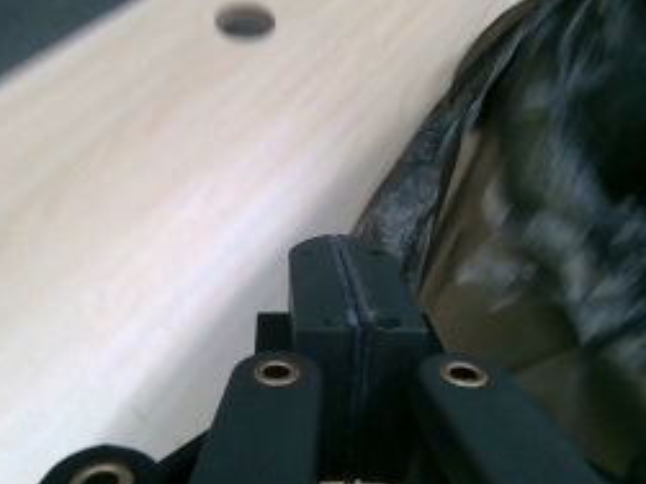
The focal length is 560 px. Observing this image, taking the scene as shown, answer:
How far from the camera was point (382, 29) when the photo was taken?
46.8 centimetres

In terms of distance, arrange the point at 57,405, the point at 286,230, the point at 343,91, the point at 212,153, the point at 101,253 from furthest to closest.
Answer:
the point at 343,91 → the point at 212,153 → the point at 286,230 → the point at 101,253 → the point at 57,405

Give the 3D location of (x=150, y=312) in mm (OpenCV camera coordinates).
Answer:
(-94, 39, 298)

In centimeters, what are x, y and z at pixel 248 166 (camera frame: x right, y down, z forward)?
(-5.0, -5.0, 36.7)

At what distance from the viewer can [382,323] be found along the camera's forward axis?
0.279ft

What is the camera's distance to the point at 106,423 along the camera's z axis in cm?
26.3

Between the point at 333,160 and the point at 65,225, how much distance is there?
175 millimetres

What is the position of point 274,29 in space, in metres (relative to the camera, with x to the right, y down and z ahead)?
(-0.041, -0.172, 0.452)

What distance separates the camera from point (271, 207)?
13.76 inches

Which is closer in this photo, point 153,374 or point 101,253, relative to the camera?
point 153,374

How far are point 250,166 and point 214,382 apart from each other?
0.149m

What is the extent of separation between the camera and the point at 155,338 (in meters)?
0.291

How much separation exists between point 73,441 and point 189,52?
0.293 meters

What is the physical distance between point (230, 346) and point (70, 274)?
101mm

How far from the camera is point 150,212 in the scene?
1.102 feet

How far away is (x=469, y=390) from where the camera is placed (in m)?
0.069

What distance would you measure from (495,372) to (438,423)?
0.012 m

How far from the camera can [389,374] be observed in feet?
0.273

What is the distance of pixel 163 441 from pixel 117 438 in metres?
0.022

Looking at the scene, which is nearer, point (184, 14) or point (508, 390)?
point (508, 390)

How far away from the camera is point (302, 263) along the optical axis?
11.4 cm

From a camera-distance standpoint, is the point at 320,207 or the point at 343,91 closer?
the point at 320,207

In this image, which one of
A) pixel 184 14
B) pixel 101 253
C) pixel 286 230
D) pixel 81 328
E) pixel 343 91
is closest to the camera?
pixel 81 328
